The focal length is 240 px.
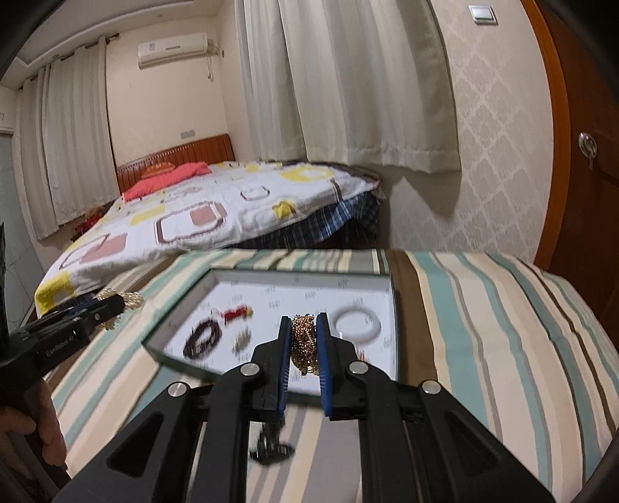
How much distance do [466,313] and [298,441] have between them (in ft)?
0.939

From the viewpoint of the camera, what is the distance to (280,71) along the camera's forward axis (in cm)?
102.2

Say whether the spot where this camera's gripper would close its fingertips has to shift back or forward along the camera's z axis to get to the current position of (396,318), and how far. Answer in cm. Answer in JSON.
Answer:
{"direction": "forward", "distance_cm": 14.1}

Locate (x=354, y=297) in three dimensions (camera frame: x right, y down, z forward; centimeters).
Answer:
(8.1, 5.0, 36.0)

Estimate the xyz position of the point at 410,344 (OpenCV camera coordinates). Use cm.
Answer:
(13.6, 9.9, 26.3)

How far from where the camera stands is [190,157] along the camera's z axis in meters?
2.250

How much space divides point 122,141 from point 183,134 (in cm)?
74.9

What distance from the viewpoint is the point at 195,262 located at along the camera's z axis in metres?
0.537

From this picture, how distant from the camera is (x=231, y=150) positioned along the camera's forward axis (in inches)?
97.77

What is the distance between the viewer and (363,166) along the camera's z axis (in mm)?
1004

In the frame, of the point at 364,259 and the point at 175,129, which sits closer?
the point at 364,259

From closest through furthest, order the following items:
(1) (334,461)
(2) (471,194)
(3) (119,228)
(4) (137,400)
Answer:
(1) (334,461), (4) (137,400), (2) (471,194), (3) (119,228)

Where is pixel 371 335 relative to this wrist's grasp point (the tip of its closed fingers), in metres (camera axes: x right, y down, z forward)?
(0.088, 0.055, 0.159)

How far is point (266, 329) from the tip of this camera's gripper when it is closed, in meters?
0.209

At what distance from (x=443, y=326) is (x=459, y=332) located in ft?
0.084

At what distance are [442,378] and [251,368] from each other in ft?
0.787

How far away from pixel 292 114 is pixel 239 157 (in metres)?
1.481

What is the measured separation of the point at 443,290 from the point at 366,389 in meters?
0.337

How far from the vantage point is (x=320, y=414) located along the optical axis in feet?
0.678

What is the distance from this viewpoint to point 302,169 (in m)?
1.123

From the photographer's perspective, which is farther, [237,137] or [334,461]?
[237,137]

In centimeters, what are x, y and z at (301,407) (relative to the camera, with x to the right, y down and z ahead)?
(-0.1, 14.9, 21.6)

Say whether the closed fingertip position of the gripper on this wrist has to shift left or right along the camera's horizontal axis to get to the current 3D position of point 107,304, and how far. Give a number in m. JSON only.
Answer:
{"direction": "left", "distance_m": 0.168}

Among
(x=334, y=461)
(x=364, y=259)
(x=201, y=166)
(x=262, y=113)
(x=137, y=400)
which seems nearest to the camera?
(x=334, y=461)

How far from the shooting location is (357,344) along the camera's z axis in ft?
0.918

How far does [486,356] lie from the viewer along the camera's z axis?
0.214 meters

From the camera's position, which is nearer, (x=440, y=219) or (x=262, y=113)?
(x=440, y=219)
